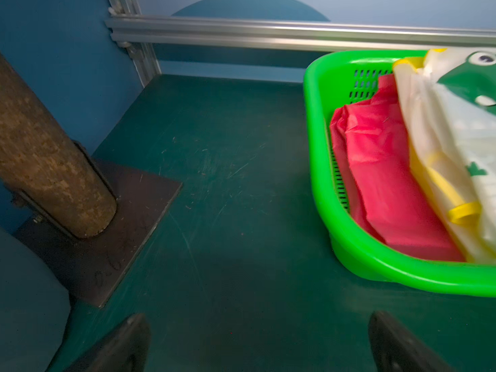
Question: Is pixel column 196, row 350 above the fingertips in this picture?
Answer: No.

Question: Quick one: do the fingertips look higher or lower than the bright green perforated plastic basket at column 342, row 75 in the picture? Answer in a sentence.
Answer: The fingertips are lower in the picture.

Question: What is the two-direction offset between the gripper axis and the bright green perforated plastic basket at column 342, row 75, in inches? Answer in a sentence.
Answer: The in-plane displacement from the gripper axis to the bright green perforated plastic basket at column 342, row 75 amounts to 3.9 in right and 2.6 in up.

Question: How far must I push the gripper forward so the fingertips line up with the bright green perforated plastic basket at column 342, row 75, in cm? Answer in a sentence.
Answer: The approach depth from the fingertips to the bright green perforated plastic basket at column 342, row 75 is about 24.1 cm.

